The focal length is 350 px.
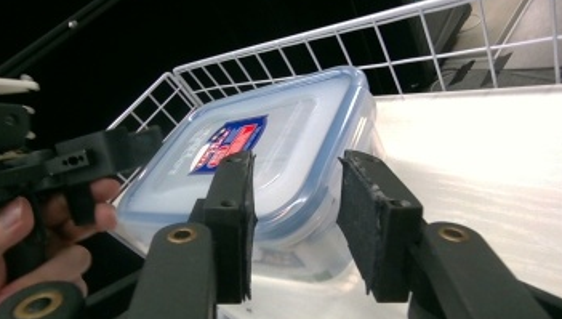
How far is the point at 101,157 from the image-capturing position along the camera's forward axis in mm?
178

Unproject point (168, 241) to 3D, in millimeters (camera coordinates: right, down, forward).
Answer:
(-24, 17, 73)

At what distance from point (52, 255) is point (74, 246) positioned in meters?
0.014

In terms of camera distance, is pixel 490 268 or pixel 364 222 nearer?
pixel 490 268

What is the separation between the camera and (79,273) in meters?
0.230

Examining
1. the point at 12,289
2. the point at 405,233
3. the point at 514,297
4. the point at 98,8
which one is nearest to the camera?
the point at 514,297

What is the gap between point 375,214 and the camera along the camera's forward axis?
90 millimetres

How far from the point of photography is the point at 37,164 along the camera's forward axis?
0.176m

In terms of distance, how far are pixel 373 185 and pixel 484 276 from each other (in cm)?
3.7

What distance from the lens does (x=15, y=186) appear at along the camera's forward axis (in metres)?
0.176

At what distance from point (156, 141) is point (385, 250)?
17.1 cm

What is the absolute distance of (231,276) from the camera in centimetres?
8.5

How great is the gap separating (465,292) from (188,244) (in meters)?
0.053

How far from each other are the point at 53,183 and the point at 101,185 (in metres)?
0.045

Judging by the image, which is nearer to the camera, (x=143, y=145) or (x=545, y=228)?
(x=143, y=145)

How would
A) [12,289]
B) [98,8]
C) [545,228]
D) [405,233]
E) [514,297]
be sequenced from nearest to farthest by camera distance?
[514,297] → [405,233] → [12,289] → [545,228] → [98,8]

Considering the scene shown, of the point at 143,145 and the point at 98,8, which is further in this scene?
the point at 98,8

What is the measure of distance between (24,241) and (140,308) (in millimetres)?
205

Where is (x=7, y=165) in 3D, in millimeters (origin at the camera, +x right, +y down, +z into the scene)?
(-143, 3, 178)

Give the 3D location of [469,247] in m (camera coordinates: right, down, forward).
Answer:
(0.041, 0.019, 0.074)

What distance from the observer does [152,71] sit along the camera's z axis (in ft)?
3.829

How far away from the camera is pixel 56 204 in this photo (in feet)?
0.746

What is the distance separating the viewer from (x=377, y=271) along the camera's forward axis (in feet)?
0.300
